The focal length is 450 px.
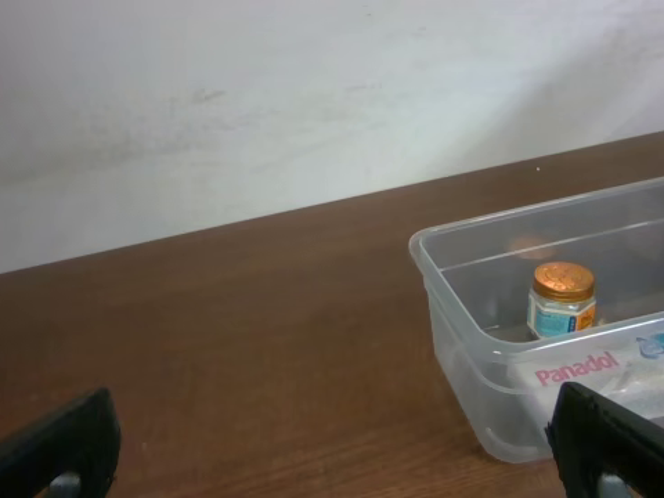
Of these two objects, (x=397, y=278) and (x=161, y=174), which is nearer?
(x=397, y=278)

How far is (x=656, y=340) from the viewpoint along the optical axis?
21.9 centimetres

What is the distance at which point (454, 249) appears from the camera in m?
0.313

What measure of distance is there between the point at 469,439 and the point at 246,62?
0.464 m

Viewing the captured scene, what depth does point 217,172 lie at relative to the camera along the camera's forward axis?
0.587 m

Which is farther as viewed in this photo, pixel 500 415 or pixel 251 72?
pixel 251 72

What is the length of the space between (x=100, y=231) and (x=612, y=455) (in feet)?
2.079

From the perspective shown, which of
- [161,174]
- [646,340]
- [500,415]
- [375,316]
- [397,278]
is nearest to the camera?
[646,340]

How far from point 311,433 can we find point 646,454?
0.261 meters

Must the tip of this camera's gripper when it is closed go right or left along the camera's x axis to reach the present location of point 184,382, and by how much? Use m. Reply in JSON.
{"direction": "left", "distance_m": 0.120}

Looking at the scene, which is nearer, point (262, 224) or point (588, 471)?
point (588, 471)

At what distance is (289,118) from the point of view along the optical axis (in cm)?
57.1

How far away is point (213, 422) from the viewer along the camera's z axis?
1.061 ft

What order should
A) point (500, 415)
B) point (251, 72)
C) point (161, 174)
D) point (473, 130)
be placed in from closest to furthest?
point (500, 415)
point (251, 72)
point (161, 174)
point (473, 130)

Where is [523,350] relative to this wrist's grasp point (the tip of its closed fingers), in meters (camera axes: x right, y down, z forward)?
(0.086, 0.012, 0.106)

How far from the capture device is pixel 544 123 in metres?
0.630

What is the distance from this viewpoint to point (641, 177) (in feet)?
1.775

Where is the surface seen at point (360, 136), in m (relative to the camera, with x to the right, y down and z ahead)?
(0.038, -0.150, 0.597)

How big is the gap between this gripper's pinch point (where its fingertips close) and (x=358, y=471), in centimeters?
20.5

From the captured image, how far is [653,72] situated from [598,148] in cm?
12.7

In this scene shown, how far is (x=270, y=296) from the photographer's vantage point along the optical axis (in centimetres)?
45.1

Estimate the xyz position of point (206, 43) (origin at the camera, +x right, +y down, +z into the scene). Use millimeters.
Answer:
(-144, -237, 517)

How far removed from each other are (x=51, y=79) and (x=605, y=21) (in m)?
0.688

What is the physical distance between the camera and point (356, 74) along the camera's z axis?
560mm

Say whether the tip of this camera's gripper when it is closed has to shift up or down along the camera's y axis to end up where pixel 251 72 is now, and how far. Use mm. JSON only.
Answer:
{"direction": "up", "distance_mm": 246}

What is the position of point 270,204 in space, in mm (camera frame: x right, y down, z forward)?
(-84, -62, 619)

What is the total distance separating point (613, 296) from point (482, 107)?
1.120 ft
